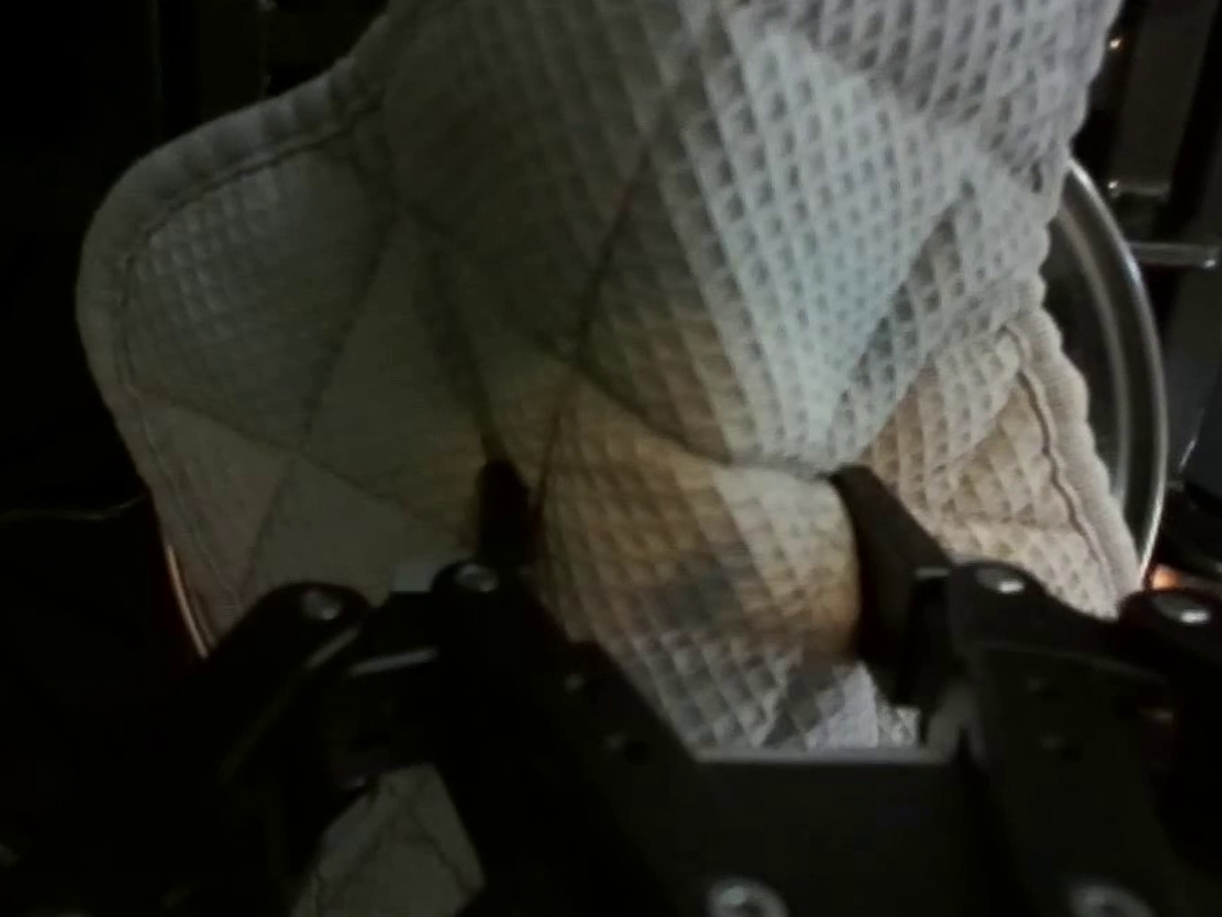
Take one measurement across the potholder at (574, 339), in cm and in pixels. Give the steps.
Physical size ≈ 15.8 cm
Edges: (82, 339), (1058, 339)
Size in the image = 1058 - 82 = 976 px
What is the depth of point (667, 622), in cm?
14.1
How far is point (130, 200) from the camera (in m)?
0.16
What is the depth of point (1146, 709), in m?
0.11
